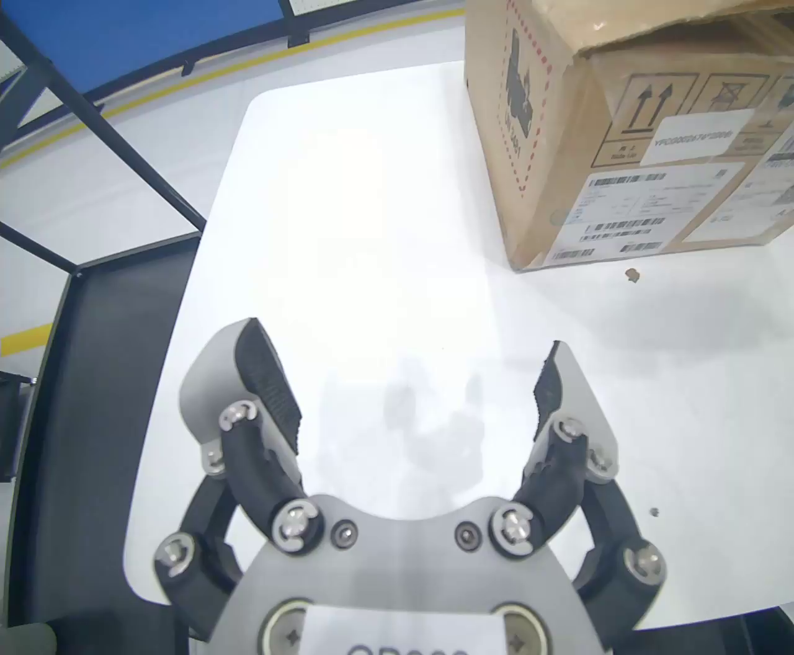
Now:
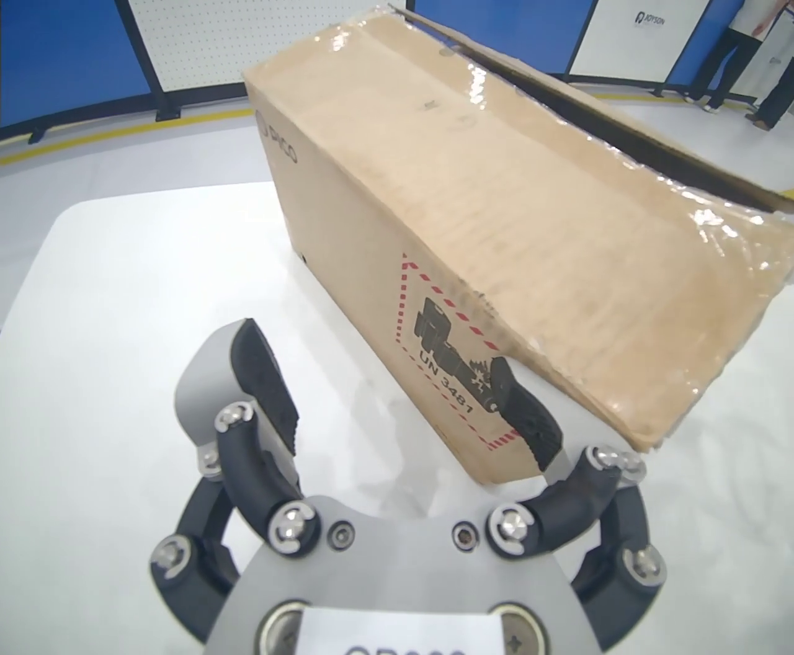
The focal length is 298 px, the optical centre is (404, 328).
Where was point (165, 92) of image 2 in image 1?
[296, 15]
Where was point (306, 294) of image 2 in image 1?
[465, 162]
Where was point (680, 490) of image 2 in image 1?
out of view
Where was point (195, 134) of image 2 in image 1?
[323, 57]
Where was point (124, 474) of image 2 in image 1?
[324, 286]
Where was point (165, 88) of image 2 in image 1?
[296, 11]
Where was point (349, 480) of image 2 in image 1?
[505, 312]
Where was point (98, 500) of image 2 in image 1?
[306, 302]
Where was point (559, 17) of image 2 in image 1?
out of view
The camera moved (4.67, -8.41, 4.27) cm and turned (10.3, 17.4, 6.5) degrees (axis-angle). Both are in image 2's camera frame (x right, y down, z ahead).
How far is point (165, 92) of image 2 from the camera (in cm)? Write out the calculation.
In image 1: (296, 15)
Lens distortion: too large to triangulate
Estimated depth ≈ 158.7 cm
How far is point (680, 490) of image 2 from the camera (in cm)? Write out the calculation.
In image 1: out of view, so can't triangulate
Estimated depth ≈ 23.0 cm
